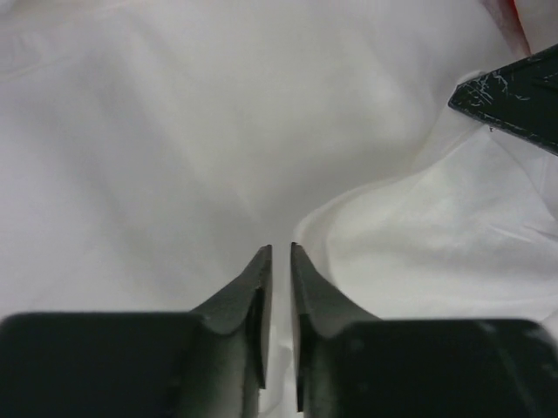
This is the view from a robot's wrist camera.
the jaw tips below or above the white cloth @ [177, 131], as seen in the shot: below
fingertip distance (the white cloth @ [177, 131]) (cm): 8.8
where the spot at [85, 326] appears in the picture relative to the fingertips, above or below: below
